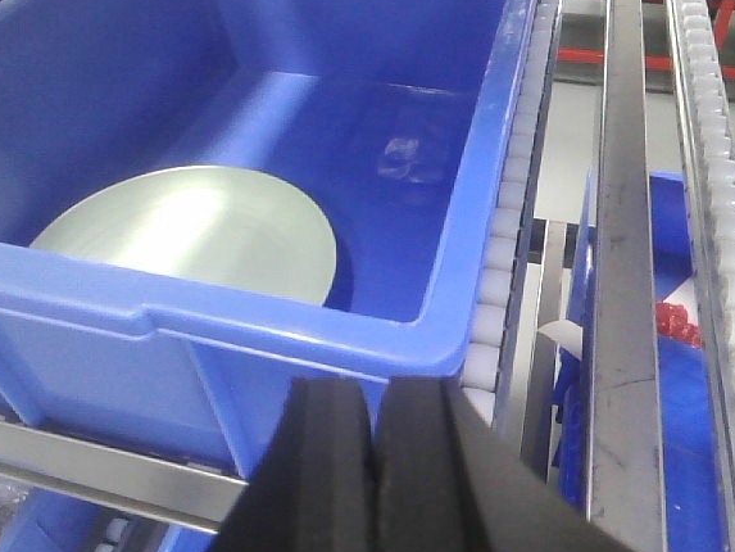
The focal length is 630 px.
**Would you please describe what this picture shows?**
A dark gripper is in front of a blue bin holding a pale green round plate, with metal rails, white rollers and more blue containers nearby.

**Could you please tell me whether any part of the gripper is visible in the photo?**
Yes, it is.

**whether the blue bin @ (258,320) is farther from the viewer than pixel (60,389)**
No.

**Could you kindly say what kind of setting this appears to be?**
A metal rack with roller tracks.

